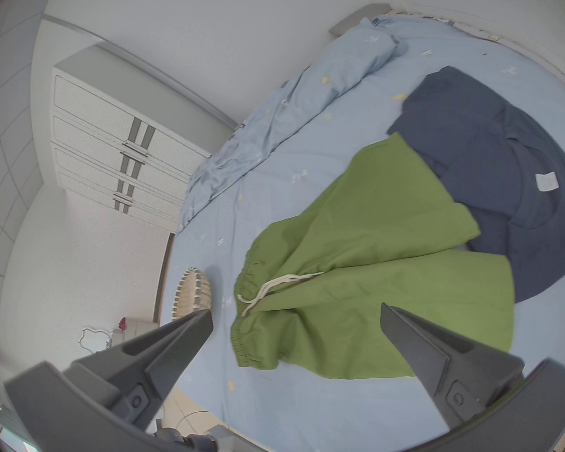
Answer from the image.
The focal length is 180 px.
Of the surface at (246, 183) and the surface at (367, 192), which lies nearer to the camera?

the surface at (367, 192)

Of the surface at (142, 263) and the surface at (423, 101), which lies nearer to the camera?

the surface at (423, 101)

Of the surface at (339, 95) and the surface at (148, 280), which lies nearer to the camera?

the surface at (339, 95)

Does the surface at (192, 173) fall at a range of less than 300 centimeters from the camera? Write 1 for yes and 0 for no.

1

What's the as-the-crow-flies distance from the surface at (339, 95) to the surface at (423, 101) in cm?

~30.0 centimeters

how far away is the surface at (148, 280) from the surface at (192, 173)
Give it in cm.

~239.8 centimeters

